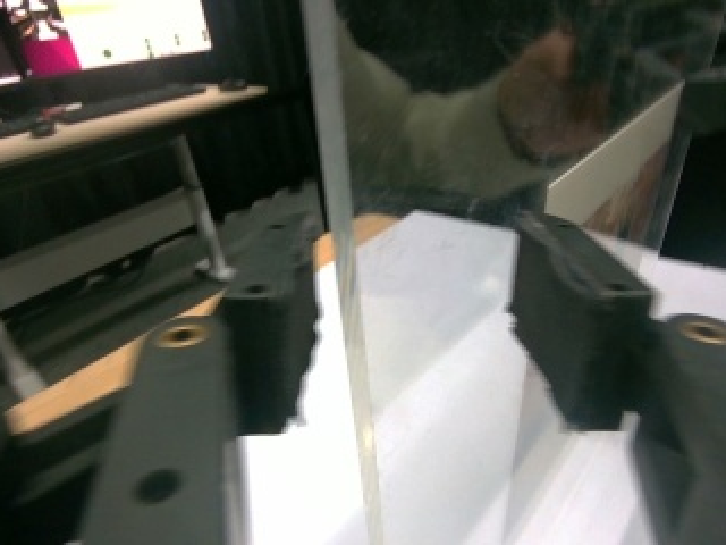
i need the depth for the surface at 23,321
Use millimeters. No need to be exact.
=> 1941mm
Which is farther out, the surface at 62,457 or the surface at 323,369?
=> the surface at 323,369
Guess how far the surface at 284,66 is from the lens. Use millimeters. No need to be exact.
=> 2366mm
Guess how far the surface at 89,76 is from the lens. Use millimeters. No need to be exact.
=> 1652mm
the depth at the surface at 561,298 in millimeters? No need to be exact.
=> 80mm
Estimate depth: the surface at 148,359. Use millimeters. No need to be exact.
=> 73mm
